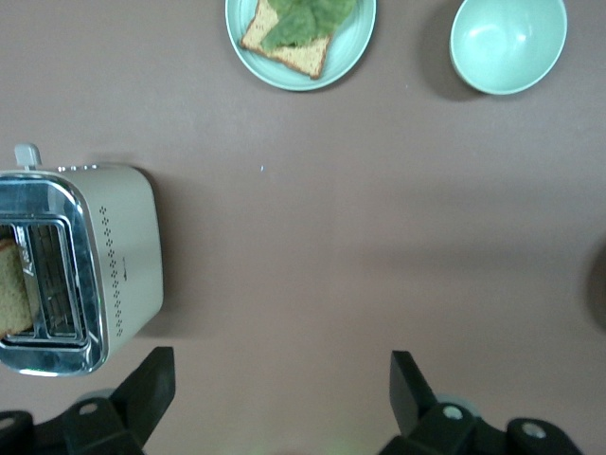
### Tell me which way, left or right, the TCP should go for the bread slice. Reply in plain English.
To line up with the bread slice, the gripper must shift left.

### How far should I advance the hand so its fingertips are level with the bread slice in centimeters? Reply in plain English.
The gripper's remaining advance to be level with the bread slice is 25.4 centimeters.

